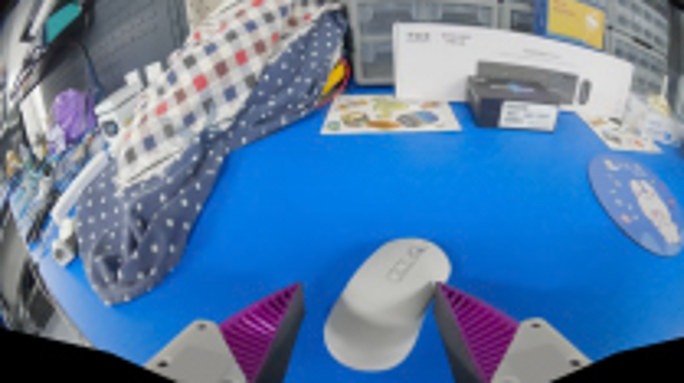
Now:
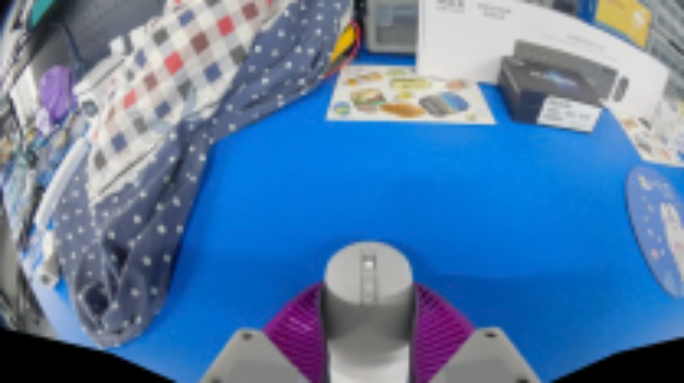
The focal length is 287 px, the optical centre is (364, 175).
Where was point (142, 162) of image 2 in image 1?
[168, 160]
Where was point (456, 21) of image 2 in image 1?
[424, 50]
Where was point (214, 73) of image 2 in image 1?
[231, 94]
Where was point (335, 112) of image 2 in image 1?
[328, 129]
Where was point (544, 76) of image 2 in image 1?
[503, 87]
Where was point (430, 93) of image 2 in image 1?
[406, 112]
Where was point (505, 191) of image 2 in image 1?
[466, 174]
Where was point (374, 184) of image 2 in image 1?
[357, 173]
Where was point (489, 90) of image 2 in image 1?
[458, 106]
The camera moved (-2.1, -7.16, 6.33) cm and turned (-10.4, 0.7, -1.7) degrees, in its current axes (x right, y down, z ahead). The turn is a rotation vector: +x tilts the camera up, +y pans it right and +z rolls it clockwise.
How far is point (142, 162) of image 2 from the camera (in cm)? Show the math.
Same point in image 1: (168, 160)
Lens distortion: too large to triangulate
Depth by eye ≈ 25.1 cm
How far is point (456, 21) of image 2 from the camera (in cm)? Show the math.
Same point in image 1: (424, 50)
Lens distortion: too large to triangulate
Depth by eye ≈ 32.9 cm
